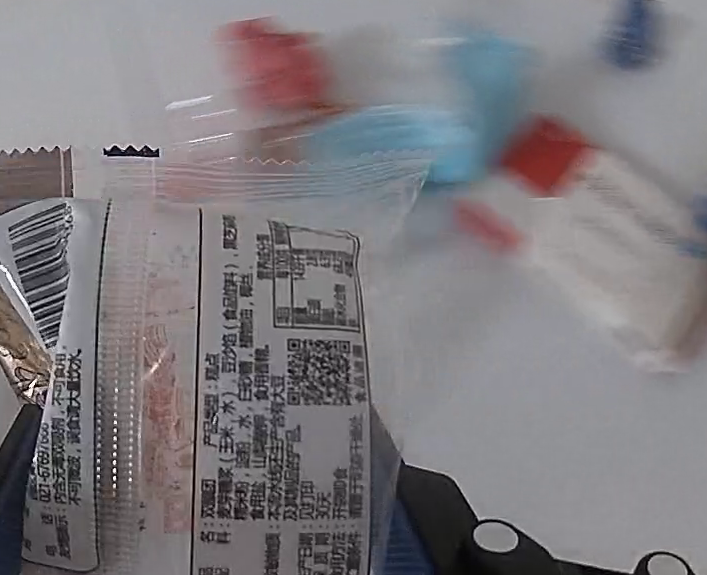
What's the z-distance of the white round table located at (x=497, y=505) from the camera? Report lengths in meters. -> About 0.253 m.
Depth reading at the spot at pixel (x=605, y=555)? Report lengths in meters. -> About 0.239 m.
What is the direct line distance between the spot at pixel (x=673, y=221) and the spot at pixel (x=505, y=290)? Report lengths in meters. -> About 0.100 m.
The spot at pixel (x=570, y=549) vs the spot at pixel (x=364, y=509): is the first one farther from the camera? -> Yes.
